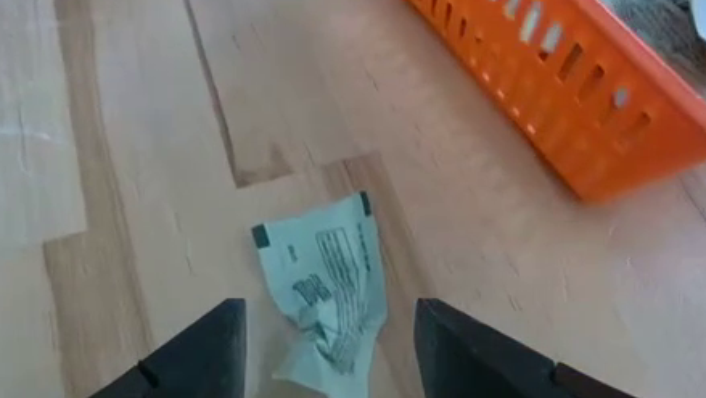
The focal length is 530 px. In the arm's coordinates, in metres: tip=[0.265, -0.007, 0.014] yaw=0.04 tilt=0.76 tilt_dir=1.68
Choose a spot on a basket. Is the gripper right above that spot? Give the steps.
Basket: at (619, 124)
Spot straight below the gripper: (341, 341)
Offset right in the picture ≈ 0.063 m
Offset up in the picture ≈ 0.043 m
Picture right, in the arm's axes = (cos(yaw), sin(yaw)) = (cos(0.04), sin(0.04)) = (0.999, 0.040)
Picture up, in the arm's axes = (-sin(yaw), cos(yaw)) = (-0.040, 0.999)
Move = offset right × picture right + offset up × picture up = 0.063 × (0.999, 0.040) + 0.043 × (-0.040, 0.999) = (0.061, 0.045) m
New position = tip + move = (0.265, -0.007) + (0.061, 0.045) = (0.326, 0.038) m
Length of the move = √(0.061² + 0.045²) = 0.076 m
Lined up (within 0.02 m)? 0.076 ≥ 0.02, so no
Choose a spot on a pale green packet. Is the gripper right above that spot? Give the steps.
Pale green packet: at (319, 248)
Spot straight below the gripper: (341, 341)
Offset right in the picture ≈ -0.005 m
Offset up in the picture ≈ 0.026 m
Picture right, in the arm's axes = (cos(yaw), sin(yaw)) = (cos(0.04), sin(0.04)) = (0.999, 0.040)
Picture up, in the arm's axes = (-sin(yaw), cos(yaw)) = (-0.040, 0.999)
Move = offset right × picture right + offset up × picture up = -0.005 × (0.999, 0.040) + 0.026 × (-0.040, 0.999) = (-0.006, 0.026) m
New position = tip + move = (0.265, -0.007) + (-0.006, 0.026) = (0.259, 0.019) m
Length of the move = √((-0.006)² + 0.026²) = 0.027 m
Lined up (within 0.02 m)? 0.027 ≥ 0.02, so no
